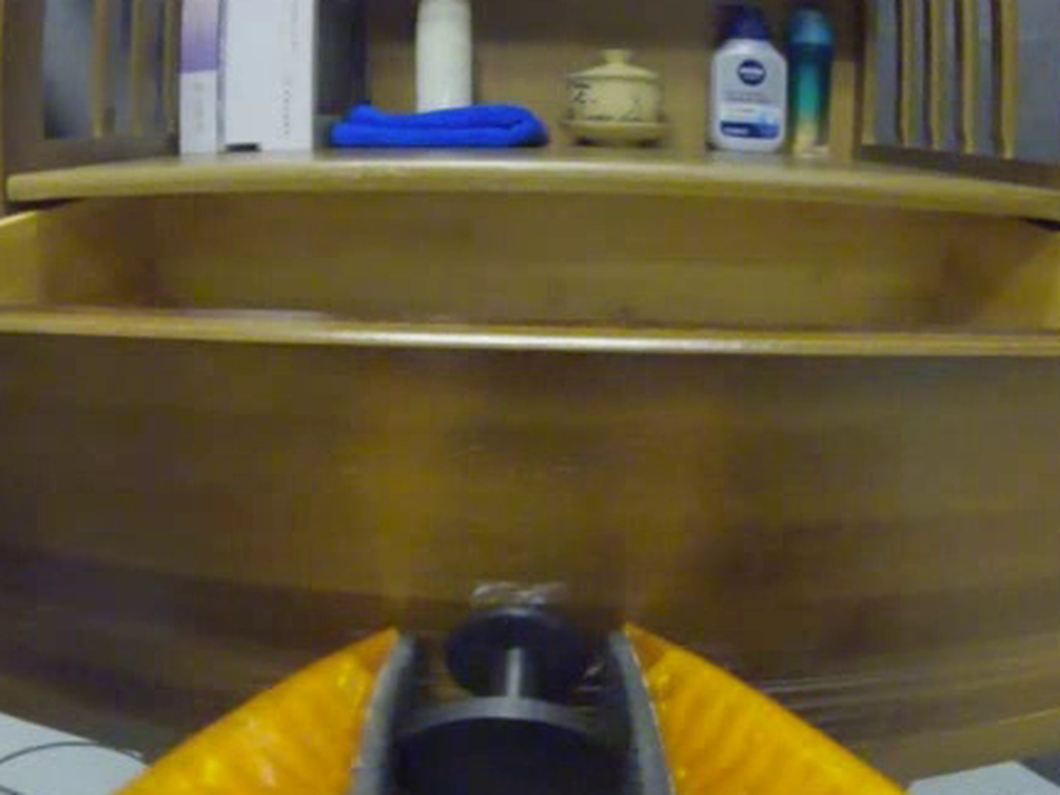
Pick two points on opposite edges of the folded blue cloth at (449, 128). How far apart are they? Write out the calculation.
Physical size ≈ 14.5 cm
Edges: (330, 128), (545, 128)
Size in the image = 545 − 330 = 215 px
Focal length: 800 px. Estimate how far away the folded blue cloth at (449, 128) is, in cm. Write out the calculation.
Distance from the camera = focal length × physical size / size in the image = 800 × 14.5 / 215 = 54.0 cm
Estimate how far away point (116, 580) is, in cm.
14.5
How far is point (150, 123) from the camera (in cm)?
48.3
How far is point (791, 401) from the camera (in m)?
0.13
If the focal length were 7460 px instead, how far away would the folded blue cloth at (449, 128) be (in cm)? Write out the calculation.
Distance from the camera = focal length × physical size / size in the image = 7460 × 14.5 / 215 = 503.1 cm
